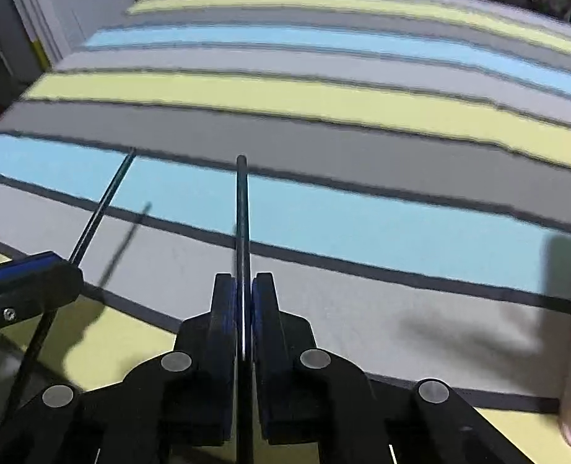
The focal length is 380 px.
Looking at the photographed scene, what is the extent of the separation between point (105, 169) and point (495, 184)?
245 millimetres

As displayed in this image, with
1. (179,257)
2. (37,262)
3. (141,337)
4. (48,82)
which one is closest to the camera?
(37,262)

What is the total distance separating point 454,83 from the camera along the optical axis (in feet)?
0.851

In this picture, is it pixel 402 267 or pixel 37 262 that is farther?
pixel 402 267

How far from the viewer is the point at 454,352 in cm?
14.8

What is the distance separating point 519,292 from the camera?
0.159m

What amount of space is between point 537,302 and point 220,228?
0.551ft

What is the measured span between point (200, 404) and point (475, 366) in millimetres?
124

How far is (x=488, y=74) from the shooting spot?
266 mm

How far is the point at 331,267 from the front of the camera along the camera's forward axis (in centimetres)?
17.9

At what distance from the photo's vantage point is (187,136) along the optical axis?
0.243 meters

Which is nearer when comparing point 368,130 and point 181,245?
point 181,245

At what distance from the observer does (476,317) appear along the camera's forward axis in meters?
0.155

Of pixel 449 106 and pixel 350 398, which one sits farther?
pixel 449 106

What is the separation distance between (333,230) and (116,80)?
0.816ft

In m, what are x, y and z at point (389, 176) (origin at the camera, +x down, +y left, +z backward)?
(-0.030, -0.059, -0.209)

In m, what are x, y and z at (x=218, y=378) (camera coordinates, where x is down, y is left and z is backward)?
(0.032, 0.014, -0.078)

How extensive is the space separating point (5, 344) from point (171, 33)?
1.111 ft

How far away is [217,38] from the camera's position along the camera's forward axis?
332mm

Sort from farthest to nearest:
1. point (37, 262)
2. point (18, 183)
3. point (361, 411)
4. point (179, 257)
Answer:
point (18, 183) → point (179, 257) → point (37, 262) → point (361, 411)

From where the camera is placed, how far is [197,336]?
0.304ft

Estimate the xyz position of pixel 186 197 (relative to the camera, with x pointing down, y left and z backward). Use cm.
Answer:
(-1.9, 5.6, -21.1)

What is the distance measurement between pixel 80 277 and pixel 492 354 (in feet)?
0.588
